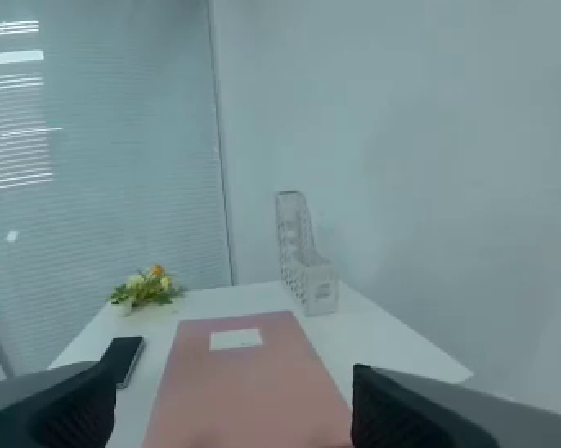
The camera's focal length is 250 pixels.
Operator: Are the camera and the spot at pixel (x=357, y=228) separated by more than 0.4 m? (Y/N)
Robot: Y
Operator: distance from camera to the spot at pixel (x=326, y=386) (m)? Roughly is fine. Tell me briefly.
Robot: Approximately 0.29 m.
Operator: How far is the spot at pixel (x=269, y=290) from where the picture was taken (m)? Roughly is fine. Tell me briefly.
Robot: Estimated at 0.76 m.
Operator: Looking at this photo, is the spot at pixel (x=334, y=301) farther from the camera than the spot at pixel (x=128, y=427)? (Y/N)
Robot: Y
Operator: How far is it from the spot at pixel (x=334, y=301) over to the spot at pixel (x=128, y=427) (m)? Roughly is fine. Answer in a sentence.
Robot: I'd say 0.51 m.
Operator: So how far away from us is the spot at pixel (x=174, y=147) in this picture (m)? Roughly is fine. Tell me briefly.
Robot: Maybe 0.99 m.
Operator: Checking: how far is the spot at pixel (x=303, y=125) from my camera right now (m)? Roughly is fine. Tell me briefly.
Robot: Around 1.09 m.
